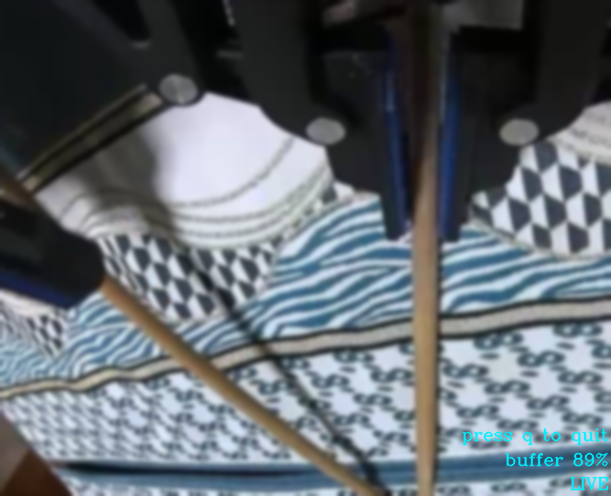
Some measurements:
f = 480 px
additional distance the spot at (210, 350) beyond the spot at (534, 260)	6.0cm.
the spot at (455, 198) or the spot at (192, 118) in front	The spot at (455, 198).
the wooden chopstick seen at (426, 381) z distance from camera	15.0cm.
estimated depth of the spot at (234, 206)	15.2cm.
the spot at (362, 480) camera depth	18.8cm.
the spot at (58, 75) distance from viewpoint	15.2cm.
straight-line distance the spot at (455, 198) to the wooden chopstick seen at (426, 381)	7.2cm.
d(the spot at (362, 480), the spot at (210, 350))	8.6cm.
